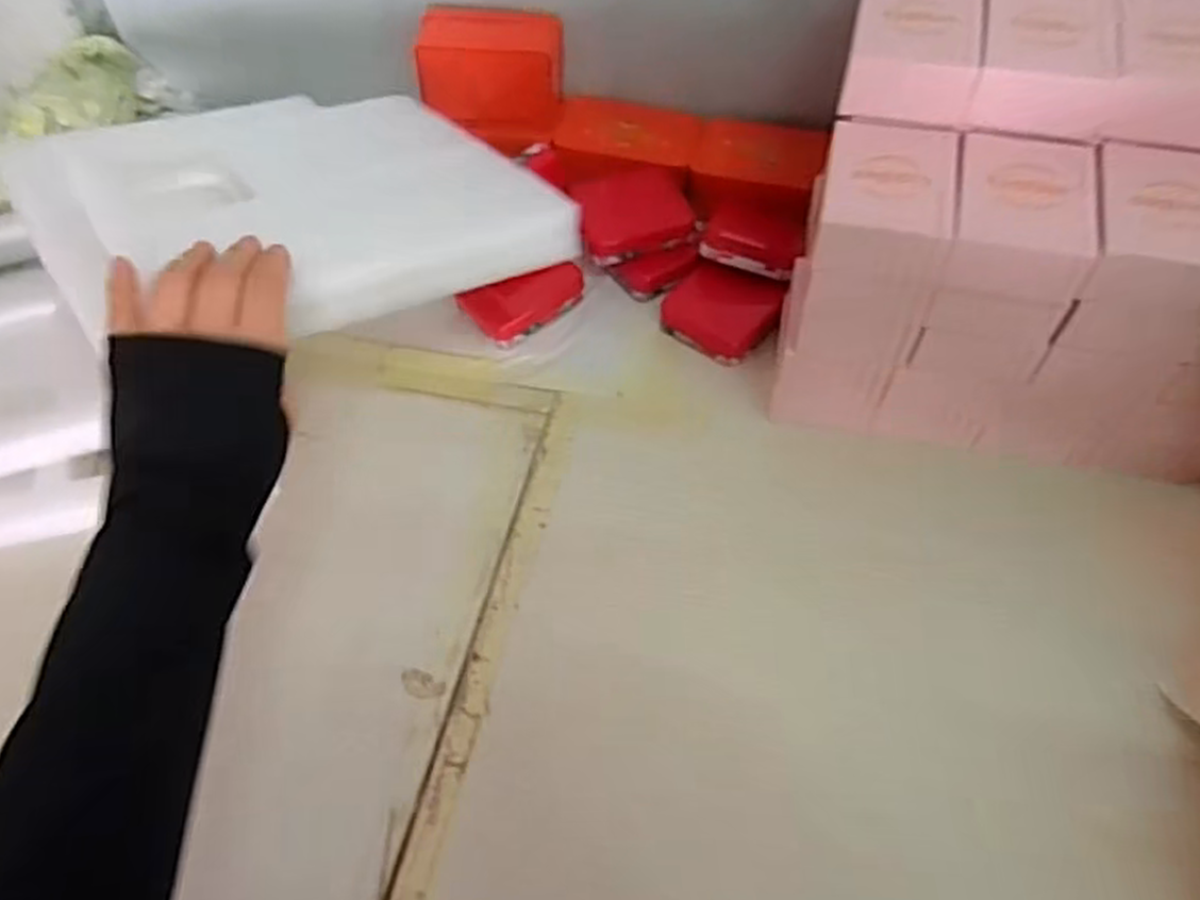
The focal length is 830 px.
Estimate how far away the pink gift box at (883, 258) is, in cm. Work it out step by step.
Opposite edges: (900, 128), (838, 361)
Actual size ≈ 14.1 cm
Size in the image = √((900 − 838)² + (361 − 128)²) = 241 px
Depth = focal length × actual size ÷ size in the image = 830 × 14.1 ÷ 241 = 48.6 cm
